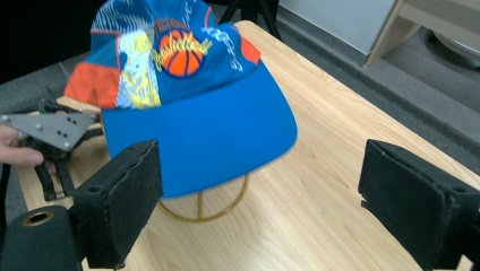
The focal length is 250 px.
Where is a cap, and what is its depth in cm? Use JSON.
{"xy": [173, 76], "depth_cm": 17.4}
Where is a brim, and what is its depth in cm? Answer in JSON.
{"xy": [224, 131], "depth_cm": 16.7}
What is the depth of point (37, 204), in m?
0.37
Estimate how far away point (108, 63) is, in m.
0.21
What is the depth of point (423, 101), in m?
1.33
